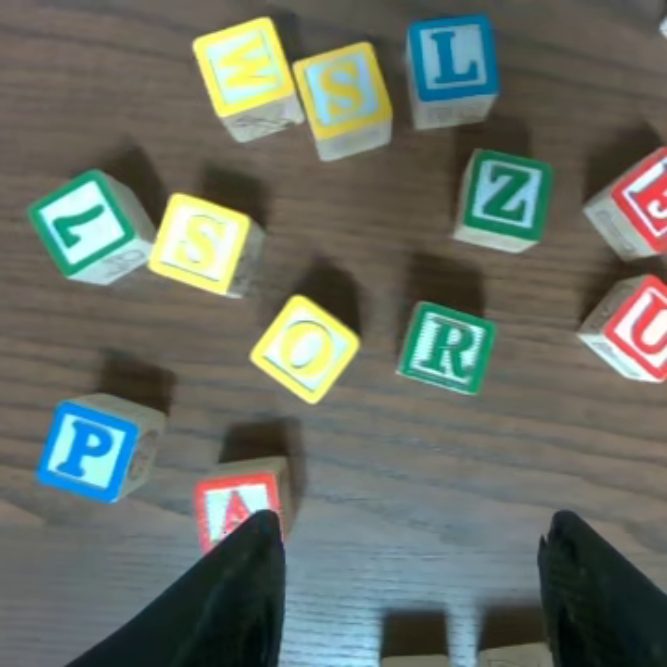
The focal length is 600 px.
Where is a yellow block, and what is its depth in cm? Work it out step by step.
Position in the image: (306, 349)
Opposite edges: (271, 324), (340, 374)
Size in the image = √((340 − 271)² + (374 − 324)²) = 85 px
Physical size ≈ 3.1 cm
Depth = focal length × physical size ÷ size in the image = 600 × 3.1 ÷ 85 = 21.9 cm
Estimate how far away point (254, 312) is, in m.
0.25
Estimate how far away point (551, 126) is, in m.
0.25
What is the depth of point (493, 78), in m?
0.22
